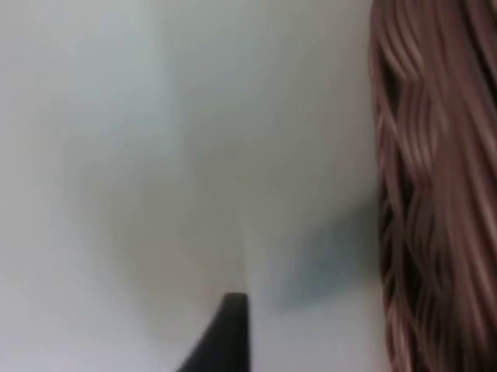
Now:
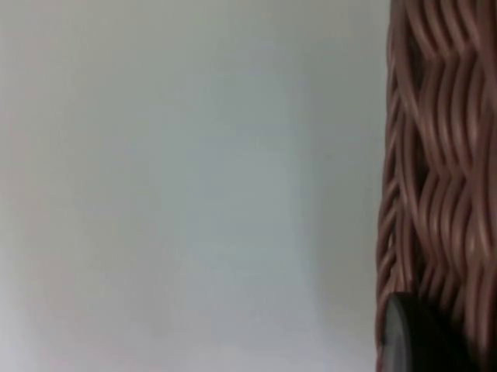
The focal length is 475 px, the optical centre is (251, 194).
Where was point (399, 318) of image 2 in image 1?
on the gripper
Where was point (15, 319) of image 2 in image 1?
out of view
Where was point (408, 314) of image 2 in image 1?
on the gripper
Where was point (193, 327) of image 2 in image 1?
out of view
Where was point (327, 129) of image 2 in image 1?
out of view
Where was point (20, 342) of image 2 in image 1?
out of view
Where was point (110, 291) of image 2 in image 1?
out of view
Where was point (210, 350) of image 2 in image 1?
out of view
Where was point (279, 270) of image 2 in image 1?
out of view
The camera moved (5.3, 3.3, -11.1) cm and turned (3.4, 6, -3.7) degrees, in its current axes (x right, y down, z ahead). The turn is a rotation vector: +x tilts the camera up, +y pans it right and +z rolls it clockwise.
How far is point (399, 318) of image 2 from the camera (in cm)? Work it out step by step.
Match in image 1: it moves with the camera, so can't triangulate
Depth ~ 12.2 cm
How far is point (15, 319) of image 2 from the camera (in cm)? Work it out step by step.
Match in image 1: out of view, so can't triangulate
Depth ~ 23.2 cm
